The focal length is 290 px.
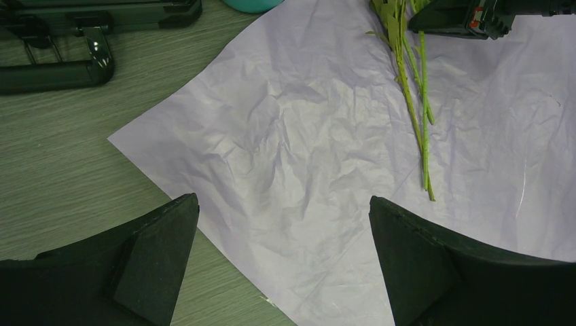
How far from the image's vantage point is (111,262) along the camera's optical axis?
76 mm

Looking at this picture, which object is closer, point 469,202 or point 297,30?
point 297,30

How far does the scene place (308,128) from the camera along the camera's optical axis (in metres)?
0.35

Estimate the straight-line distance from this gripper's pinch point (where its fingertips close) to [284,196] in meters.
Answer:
0.20

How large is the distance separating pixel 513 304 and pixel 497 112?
1.412 feet

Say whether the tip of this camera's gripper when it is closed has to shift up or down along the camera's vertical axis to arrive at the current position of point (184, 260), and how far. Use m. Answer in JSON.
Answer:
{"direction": "down", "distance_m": 0.025}

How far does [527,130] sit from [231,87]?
402 millimetres

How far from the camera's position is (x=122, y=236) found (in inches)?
3.51

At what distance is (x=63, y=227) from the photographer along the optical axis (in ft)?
1.01

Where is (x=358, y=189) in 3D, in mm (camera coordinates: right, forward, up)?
(87, 362, -31)

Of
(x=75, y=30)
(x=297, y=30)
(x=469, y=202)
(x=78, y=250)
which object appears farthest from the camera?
(x=469, y=202)

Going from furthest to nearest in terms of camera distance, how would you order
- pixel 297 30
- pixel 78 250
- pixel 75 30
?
pixel 297 30 > pixel 75 30 > pixel 78 250

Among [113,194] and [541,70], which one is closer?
[113,194]

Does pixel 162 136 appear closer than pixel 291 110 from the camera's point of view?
Yes

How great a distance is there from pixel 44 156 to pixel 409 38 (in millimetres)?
456

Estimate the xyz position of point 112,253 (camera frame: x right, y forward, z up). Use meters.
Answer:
(-0.046, 0.077, -0.024)

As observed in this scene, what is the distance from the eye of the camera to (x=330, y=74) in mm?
359

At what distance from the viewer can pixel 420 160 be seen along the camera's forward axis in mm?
380

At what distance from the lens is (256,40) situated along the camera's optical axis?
0.34m

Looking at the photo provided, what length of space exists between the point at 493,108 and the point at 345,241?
10.82 inches

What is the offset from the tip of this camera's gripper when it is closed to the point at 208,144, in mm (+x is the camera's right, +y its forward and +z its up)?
(-84, 171, 40)

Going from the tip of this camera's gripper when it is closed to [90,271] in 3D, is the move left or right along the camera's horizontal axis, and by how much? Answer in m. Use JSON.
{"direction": "left", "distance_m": 0.043}

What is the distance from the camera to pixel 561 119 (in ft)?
1.32

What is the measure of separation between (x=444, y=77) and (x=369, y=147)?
0.15 m

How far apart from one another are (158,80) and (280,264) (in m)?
0.25

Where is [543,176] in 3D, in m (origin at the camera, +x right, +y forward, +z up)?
(0.353, 0.401, -0.017)

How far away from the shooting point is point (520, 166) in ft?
1.31
